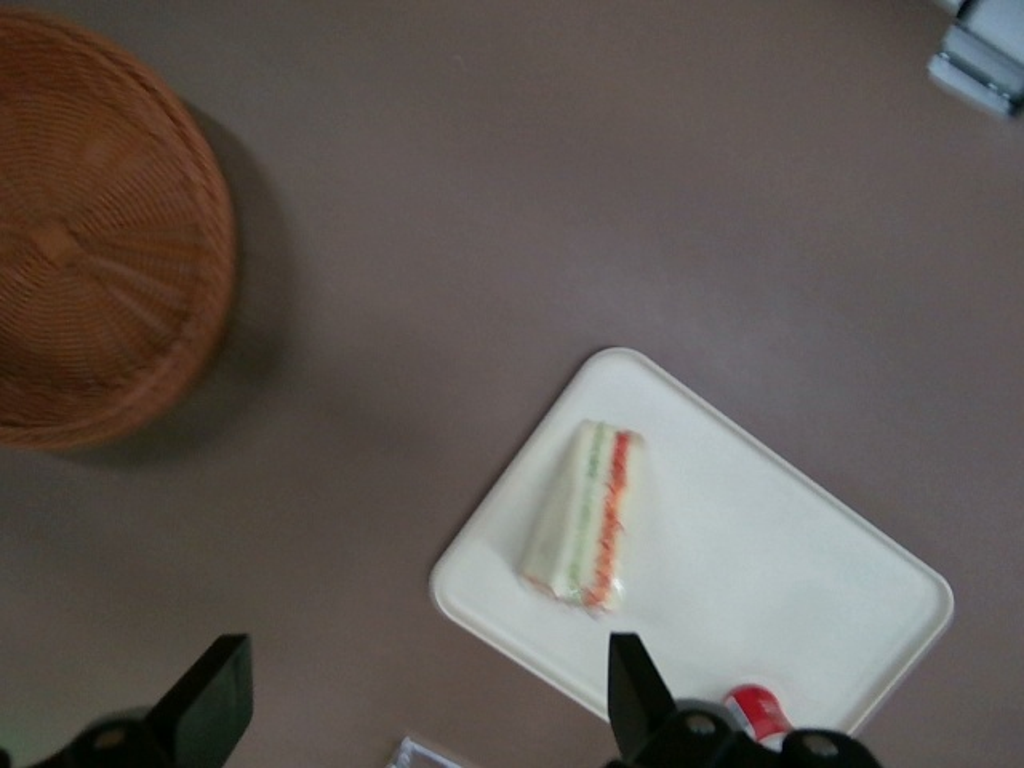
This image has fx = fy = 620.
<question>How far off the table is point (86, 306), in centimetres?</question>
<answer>1.9 centimetres</answer>
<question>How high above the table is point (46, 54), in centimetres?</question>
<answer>4.0 centimetres</answer>
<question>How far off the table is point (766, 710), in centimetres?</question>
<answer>3.3 centimetres</answer>
